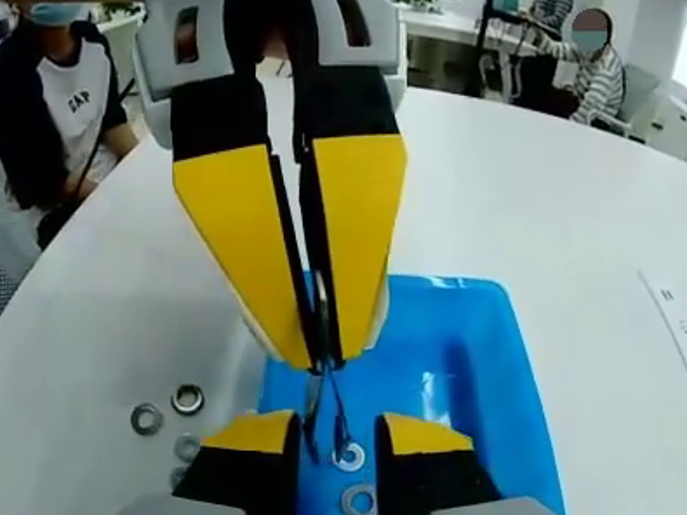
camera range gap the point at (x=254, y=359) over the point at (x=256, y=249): 138 mm
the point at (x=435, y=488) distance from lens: 68 mm
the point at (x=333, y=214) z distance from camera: 75 mm
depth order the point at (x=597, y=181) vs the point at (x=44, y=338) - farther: the point at (x=597, y=181)
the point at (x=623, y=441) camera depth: 167 mm
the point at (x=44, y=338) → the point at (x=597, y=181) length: 641 mm
